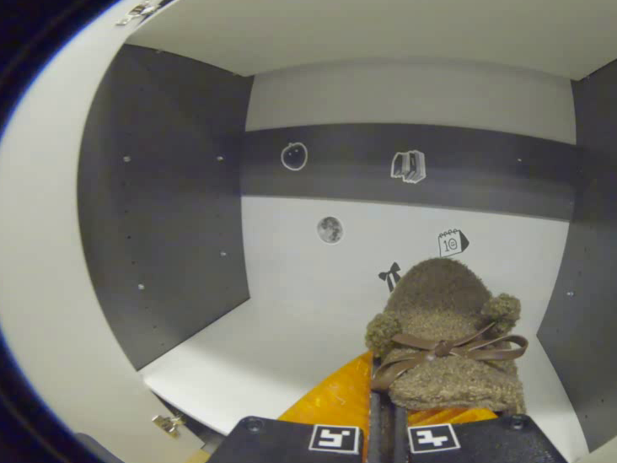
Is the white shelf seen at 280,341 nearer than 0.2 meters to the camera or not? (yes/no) no
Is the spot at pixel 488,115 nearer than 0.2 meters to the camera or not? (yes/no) no
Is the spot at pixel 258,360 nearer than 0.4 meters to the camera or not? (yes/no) yes
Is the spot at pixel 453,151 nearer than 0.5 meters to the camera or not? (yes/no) yes
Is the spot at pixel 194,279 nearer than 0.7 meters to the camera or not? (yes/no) yes
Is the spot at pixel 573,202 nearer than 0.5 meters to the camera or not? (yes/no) yes
